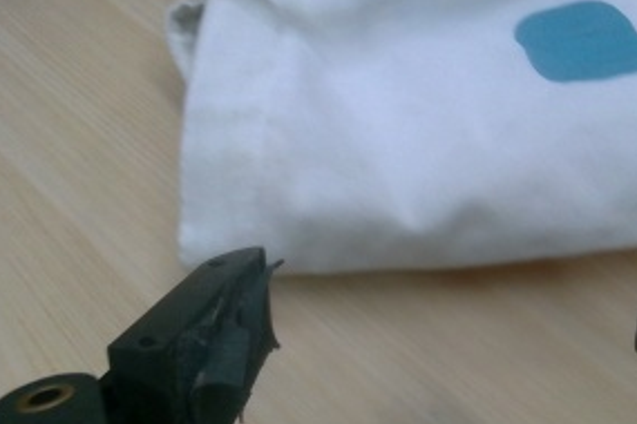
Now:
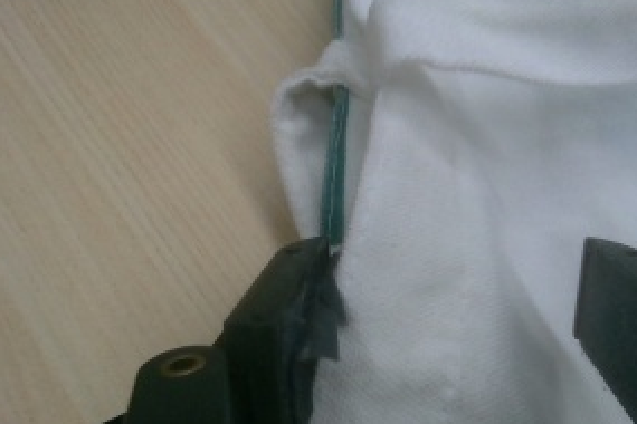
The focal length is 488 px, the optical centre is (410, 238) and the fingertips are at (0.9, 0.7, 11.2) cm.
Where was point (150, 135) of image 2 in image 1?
[95, 75]
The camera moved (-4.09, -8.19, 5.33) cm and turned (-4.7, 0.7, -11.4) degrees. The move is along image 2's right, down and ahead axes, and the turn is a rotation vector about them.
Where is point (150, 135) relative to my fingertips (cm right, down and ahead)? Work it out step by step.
Match in image 1: (95, 75)
Lens distortion: small
With the camera's turn undone = (95, 75) rotated by (4.7, -0.7, 11.4) degrees = (119, -35)
Shift in y = -35 - 135 = -170 px
Pixels from centre = -35 - 238 = -273 px
Depth = (focal length * move down - pixels from centre * move ahead) / shift = (488 * (-8.19) - (-273) * 5.33) / (-170) = (-3996.72 - (-1455.09)) / (-170) = -2541.63 / (-170) = 15.0 cm
Right of the camera = (x - centre x) * depth / focal length = (150 - 410) * 15.0 / 488 = -8.0 cm
Down from the camera = (y - centre y) * depth / focal length = (135 - 238) * 15.0 / 488 = -3.2 cm
From the fingertips = (right, down, depth) - fingertips = (-8.0, -3.2, 15.0) - (0.9, 0.7, 11.2) = (-8.9, -3.9, 3.8) cm
Between the fingers? no
